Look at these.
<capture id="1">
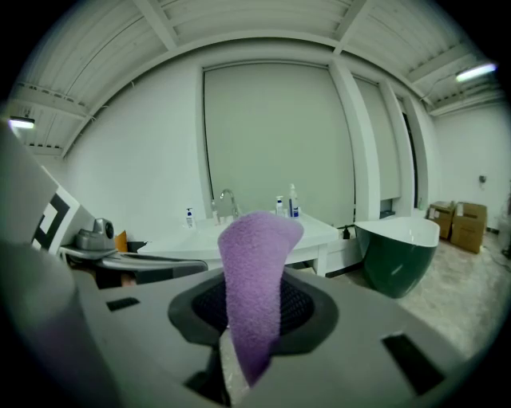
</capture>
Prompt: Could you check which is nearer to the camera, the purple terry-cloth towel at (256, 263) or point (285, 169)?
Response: The purple terry-cloth towel at (256, 263).

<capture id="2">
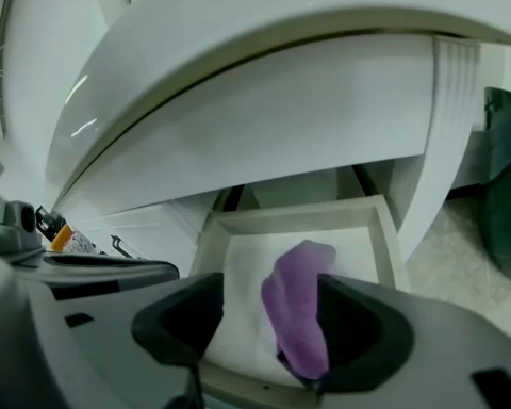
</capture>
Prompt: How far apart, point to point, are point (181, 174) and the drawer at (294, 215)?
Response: About 14.2 centimeters.

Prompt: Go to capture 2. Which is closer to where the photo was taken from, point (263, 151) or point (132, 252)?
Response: Point (263, 151).

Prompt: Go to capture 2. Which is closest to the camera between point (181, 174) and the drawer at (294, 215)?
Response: Point (181, 174).

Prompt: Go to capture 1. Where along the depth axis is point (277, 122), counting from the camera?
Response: About 101.4 centimeters.

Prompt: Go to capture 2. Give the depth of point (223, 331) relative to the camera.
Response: About 19.9 centimeters.

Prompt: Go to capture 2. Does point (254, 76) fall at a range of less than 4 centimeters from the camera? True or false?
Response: False.

